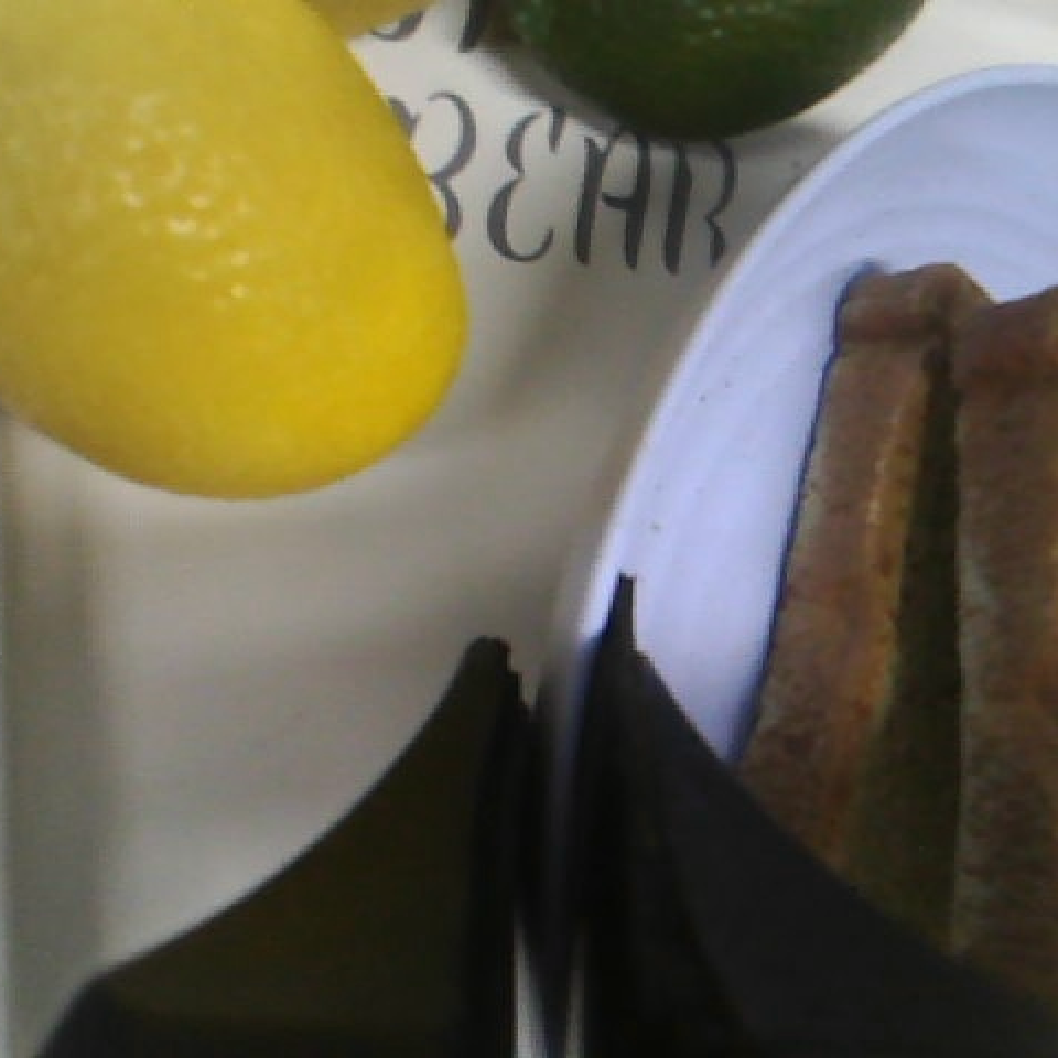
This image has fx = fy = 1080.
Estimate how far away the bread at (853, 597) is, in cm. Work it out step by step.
Real size ≈ 2.6 cm
Edges: (782, 593), (954, 603)
Apparent size = √((954 − 782)² + (603 − 593)²) = 172 px
Distance from the camera = focal length × real size / apparent size = 1080 × 2.6 / 172 = 16.3 cm
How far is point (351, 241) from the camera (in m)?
0.13
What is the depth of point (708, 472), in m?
0.16
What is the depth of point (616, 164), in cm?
22.1
